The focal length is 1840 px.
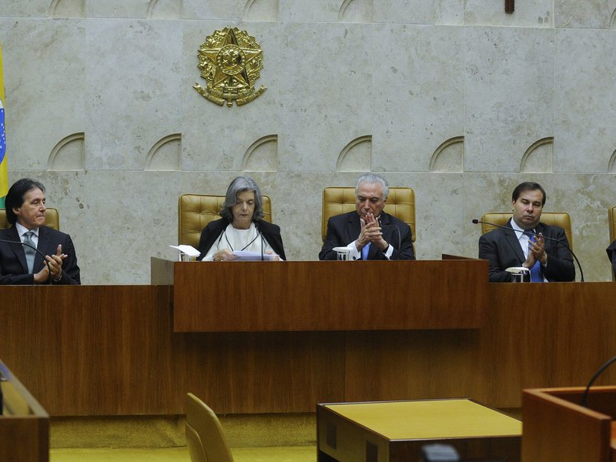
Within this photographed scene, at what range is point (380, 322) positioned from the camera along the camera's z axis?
8.11 meters

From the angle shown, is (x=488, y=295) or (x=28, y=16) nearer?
(x=488, y=295)

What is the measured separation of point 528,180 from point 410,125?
0.92 metres

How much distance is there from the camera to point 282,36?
12281mm

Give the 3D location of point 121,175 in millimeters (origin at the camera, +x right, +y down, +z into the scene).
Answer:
(-1224, -366, 12044)

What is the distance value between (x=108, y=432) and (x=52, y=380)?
1.28 ft

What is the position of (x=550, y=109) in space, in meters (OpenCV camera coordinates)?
(1.70, -0.85, 12.86)

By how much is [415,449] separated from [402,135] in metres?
8.09

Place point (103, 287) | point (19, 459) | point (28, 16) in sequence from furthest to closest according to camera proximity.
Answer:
point (28, 16) > point (103, 287) > point (19, 459)

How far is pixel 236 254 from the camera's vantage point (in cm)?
844

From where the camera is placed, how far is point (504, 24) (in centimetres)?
1274

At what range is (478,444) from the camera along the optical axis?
15.3ft

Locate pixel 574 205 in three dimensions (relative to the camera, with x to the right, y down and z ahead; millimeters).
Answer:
(1863, -175, 12841)

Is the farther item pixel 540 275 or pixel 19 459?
pixel 540 275

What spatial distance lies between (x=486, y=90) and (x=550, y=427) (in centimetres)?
921

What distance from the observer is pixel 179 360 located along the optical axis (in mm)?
8100

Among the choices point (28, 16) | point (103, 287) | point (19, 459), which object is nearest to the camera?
point (19, 459)

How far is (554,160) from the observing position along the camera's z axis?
12.8 metres

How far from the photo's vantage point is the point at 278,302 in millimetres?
7984

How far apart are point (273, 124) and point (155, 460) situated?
4.81m

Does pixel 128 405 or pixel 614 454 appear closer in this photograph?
pixel 614 454

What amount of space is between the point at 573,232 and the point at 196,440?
915 cm

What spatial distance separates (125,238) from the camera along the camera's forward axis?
39.7 ft
